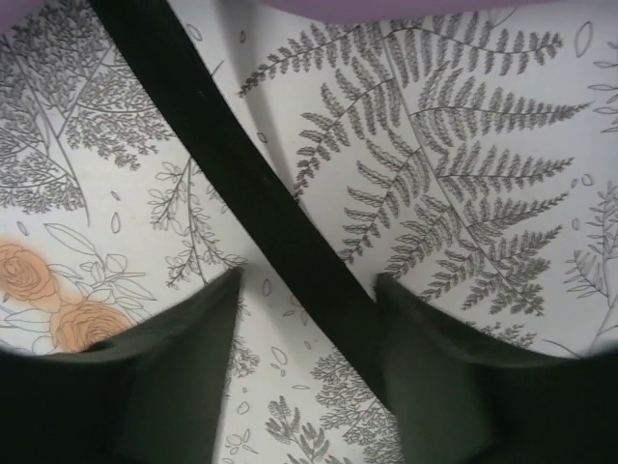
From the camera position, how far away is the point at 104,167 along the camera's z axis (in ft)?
0.44

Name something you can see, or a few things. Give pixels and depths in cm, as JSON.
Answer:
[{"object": "ribbon", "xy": [222, 155], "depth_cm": 13.2}]

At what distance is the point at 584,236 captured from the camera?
0.14 meters

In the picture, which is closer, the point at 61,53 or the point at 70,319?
the point at 61,53

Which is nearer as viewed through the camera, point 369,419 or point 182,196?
point 182,196

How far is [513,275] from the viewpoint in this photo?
149 millimetres

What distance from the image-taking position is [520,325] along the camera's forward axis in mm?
159

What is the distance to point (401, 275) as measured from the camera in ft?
0.49

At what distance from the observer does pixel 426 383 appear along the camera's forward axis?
82 millimetres

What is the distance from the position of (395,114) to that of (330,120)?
0.02m

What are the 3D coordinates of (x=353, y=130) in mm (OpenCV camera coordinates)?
(14, -34, 127)

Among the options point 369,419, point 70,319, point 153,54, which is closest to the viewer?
point 153,54

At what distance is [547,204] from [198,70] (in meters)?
0.13

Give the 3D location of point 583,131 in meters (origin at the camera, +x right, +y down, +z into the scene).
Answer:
(0.091, -0.033, 0.125)

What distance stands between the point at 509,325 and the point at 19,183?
0.20 m

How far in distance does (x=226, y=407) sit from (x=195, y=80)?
0.486 feet

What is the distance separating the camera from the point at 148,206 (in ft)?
0.46

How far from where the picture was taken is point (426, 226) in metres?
0.14
